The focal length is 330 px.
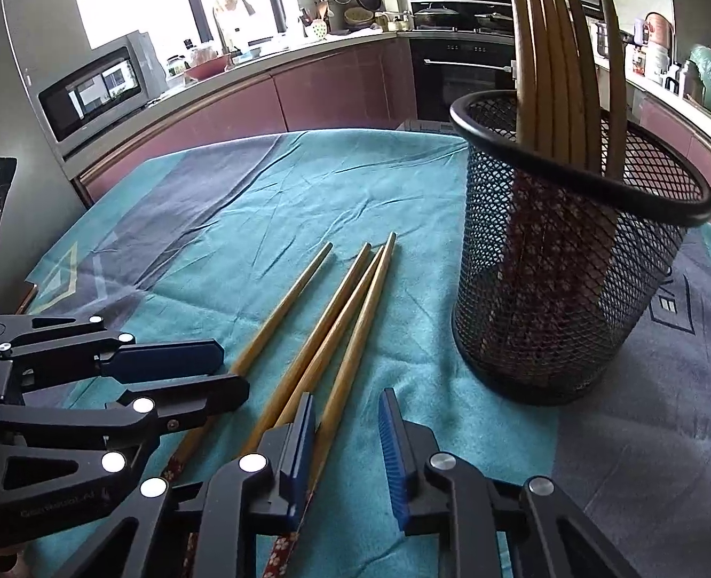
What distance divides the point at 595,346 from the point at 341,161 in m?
0.251

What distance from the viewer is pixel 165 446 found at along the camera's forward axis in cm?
12.1

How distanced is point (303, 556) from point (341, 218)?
0.195 metres

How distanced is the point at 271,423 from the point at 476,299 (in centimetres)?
9.5

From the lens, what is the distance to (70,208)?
1.360 ft

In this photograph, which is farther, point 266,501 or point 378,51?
point 378,51

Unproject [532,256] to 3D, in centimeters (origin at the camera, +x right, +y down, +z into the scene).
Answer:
(5.1, -1.0, 8.4)

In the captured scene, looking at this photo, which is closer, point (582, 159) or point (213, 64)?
point (582, 159)

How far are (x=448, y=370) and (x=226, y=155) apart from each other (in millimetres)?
340

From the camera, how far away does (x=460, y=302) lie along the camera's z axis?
0.131 metres

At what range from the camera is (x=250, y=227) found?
0.763 ft

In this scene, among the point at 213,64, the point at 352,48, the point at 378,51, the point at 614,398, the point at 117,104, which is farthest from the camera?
the point at 378,51

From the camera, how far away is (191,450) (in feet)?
0.387

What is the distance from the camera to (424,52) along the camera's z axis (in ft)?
5.643

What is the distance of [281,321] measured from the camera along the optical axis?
0.165 m

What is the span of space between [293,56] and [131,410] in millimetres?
1284

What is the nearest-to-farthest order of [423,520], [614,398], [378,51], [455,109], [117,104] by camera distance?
[423,520] → [455,109] → [614,398] → [117,104] → [378,51]

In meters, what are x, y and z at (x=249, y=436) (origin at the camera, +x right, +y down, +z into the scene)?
(-0.044, 0.060, 0.121)

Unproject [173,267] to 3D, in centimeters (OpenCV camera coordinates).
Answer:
(-13.3, -1.8, 21.5)

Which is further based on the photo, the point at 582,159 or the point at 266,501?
the point at 582,159

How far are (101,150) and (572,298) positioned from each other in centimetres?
79.8

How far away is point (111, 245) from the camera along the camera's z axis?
26.9cm

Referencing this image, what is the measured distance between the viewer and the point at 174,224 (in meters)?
0.260
